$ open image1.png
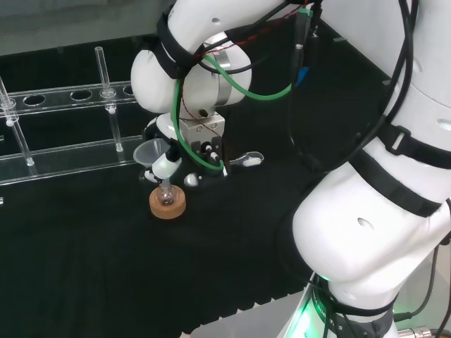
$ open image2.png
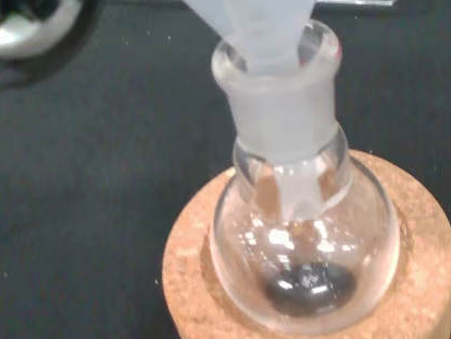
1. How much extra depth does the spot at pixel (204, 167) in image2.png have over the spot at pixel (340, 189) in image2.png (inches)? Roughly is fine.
4 inches.
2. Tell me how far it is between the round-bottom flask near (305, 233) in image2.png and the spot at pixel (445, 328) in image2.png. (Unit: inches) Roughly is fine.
2 inches.
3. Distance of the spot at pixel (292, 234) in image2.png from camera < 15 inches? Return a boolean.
True
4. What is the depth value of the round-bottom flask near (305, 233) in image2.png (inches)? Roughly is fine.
6 inches.
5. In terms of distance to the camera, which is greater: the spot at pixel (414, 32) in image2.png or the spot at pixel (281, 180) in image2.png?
The spot at pixel (414, 32) in image2.png.
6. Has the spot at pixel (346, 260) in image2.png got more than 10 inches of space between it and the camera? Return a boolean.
False
